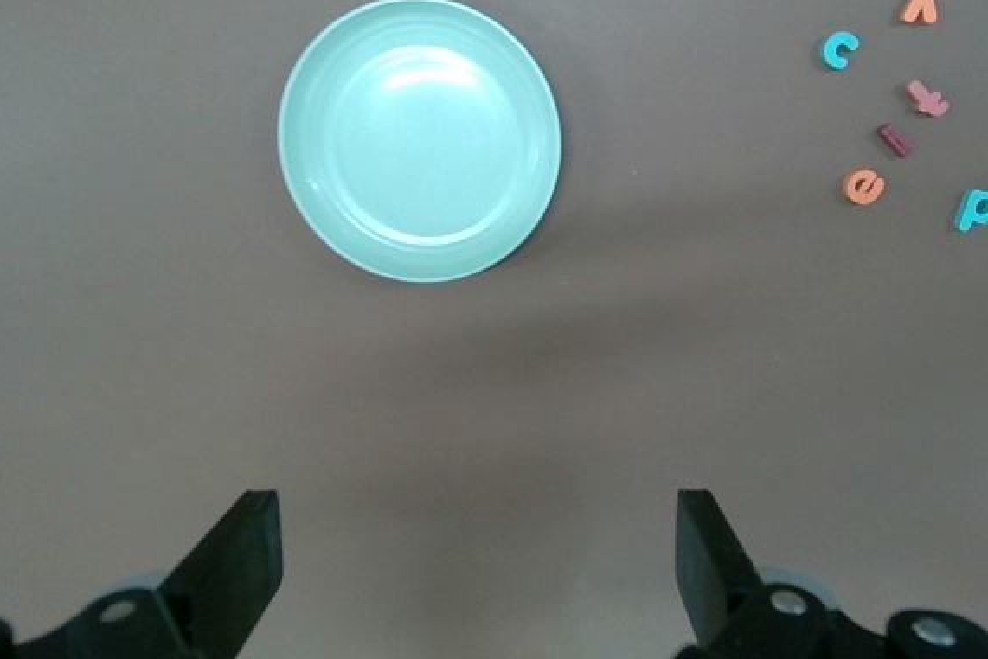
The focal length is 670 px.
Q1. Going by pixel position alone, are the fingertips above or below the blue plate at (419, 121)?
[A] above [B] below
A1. [B]

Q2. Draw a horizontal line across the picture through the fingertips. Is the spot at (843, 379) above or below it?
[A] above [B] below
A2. [A]

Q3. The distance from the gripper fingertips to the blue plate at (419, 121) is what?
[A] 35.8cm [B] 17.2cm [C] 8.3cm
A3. [A]

